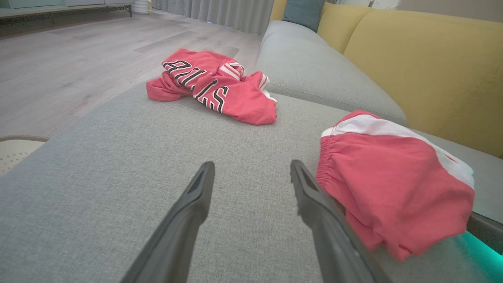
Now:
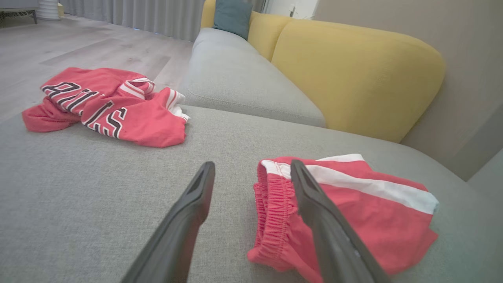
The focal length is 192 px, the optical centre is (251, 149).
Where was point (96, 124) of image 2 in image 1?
[205, 98]
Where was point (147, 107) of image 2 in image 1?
[243, 88]
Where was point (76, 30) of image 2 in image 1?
[161, 23]
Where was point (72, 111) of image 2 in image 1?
[186, 85]
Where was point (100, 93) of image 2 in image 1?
[208, 72]
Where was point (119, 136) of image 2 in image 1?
[222, 111]
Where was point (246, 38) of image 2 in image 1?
[316, 30]
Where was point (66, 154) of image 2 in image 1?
[182, 120]
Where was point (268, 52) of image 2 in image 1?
[340, 44]
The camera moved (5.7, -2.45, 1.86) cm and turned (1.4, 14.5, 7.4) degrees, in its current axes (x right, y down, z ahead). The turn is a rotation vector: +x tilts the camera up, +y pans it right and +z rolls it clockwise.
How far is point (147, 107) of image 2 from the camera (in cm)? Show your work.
In image 1: (243, 88)
Lens distortion: small
Corrected for the turn = (243, 88) rotated by (-1.4, -14.5, -7.4) degrees = (185, 95)
Disparity in x = 185 - 147 = 38 px
Pixels from centre = 185 - 251 = -66 px
Depth = (focal length · move right - pixels from centre · move ahead) / disparity = (192 · 5.7 - (-66) · 1.86) / 38 = (1094.4 - (-122.76)) / 38 = 1217.16 / 38 = 32.0 cm
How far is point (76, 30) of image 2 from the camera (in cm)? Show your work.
In image 1: (161, 23)
Lens distortion: too large to triangulate
Estimated depth ≈ 212.5 cm
